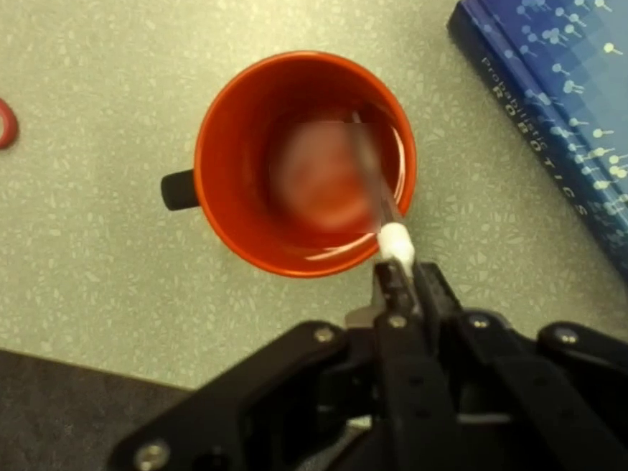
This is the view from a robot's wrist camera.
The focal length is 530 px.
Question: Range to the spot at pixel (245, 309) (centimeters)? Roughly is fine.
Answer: 31 centimeters

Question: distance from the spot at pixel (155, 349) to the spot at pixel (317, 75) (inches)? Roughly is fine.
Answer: 8 inches

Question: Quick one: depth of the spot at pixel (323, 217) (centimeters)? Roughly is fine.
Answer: 28 centimeters

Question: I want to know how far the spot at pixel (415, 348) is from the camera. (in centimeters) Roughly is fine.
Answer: 12 centimeters

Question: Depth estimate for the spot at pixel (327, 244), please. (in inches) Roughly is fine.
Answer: 10 inches

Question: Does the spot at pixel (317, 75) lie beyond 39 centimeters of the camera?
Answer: no

